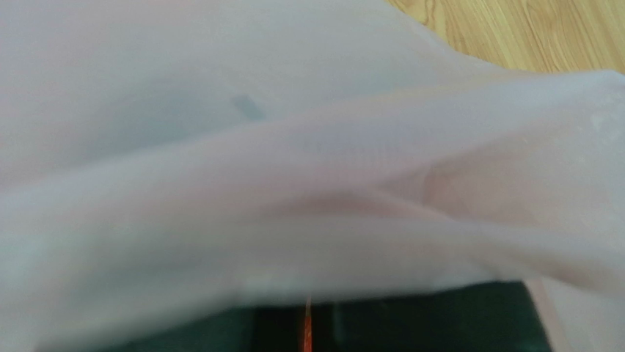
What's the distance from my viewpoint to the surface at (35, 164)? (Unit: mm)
Close to 196 millimetres.

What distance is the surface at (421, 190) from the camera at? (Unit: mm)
Roughly 212 millimetres.

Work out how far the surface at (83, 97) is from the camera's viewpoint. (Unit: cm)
The surface at (83, 97) sits about 19.9 centimetres away.

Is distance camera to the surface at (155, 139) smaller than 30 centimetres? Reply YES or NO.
YES

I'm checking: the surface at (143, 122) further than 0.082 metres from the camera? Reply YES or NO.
YES

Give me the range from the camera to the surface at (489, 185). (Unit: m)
Approximately 0.215 metres.

